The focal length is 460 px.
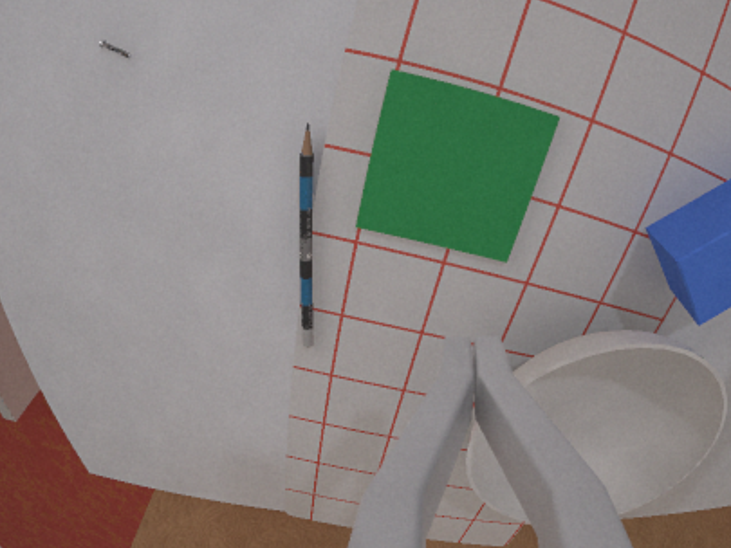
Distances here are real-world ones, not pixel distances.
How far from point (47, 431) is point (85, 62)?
7.997ft

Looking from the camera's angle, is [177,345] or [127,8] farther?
[177,345]

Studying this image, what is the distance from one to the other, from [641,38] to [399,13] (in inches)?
4.91

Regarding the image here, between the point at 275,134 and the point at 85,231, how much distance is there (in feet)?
0.532

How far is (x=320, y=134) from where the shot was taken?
24.2 centimetres

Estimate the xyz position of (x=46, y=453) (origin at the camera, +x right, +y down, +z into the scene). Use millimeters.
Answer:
(-1844, 926, 2047)

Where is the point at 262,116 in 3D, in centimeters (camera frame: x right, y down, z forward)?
(-5.8, -8.6, 24.1)

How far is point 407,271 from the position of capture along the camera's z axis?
0.895 feet

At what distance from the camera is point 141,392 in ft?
1.183

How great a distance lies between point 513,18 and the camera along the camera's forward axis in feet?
0.646

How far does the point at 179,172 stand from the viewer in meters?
0.262

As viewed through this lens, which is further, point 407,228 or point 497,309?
point 497,309

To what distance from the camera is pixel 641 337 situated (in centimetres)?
21.7

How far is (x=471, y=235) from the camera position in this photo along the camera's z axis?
0.252 metres

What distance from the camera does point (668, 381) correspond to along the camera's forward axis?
271mm

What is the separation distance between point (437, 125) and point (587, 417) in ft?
0.790

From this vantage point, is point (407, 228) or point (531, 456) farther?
point (407, 228)
